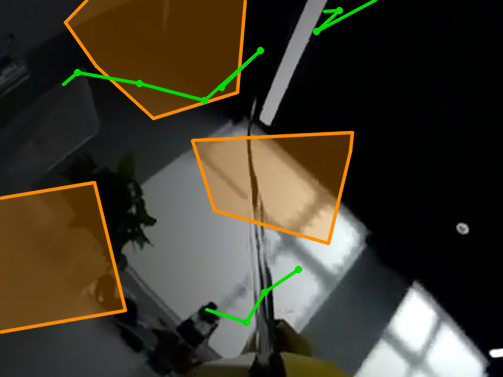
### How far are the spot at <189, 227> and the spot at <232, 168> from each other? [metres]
0.68 m.

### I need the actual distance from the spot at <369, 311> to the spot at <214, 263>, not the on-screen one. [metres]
1.40 m.

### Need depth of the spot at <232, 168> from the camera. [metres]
2.75 m.

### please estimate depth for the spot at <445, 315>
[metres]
2.43 m.

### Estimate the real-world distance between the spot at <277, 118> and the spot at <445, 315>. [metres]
2.59 m.

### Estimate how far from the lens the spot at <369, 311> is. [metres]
2.32 m.

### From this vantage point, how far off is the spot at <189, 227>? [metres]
2.42 m.

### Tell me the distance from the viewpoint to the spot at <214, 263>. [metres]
2.33 m.

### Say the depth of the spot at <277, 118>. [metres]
2.64 m.

